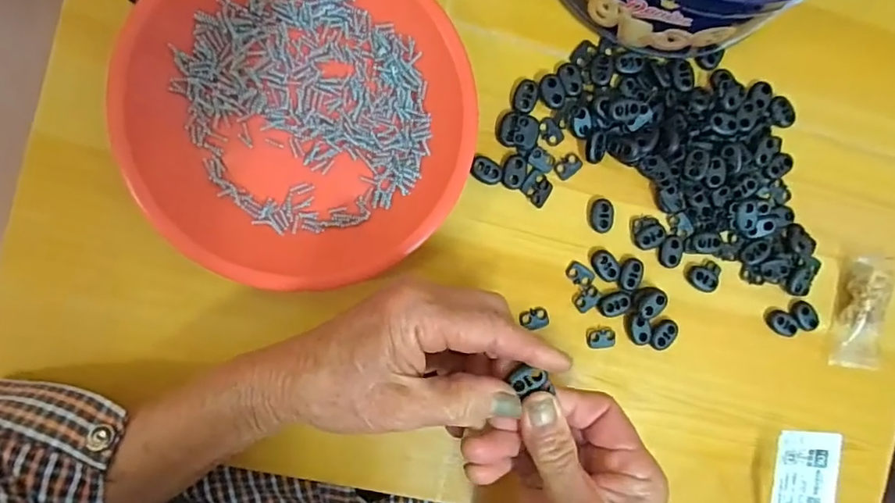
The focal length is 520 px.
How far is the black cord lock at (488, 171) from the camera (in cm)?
32.9
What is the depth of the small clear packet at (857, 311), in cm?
36.6
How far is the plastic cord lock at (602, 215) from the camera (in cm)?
34.2
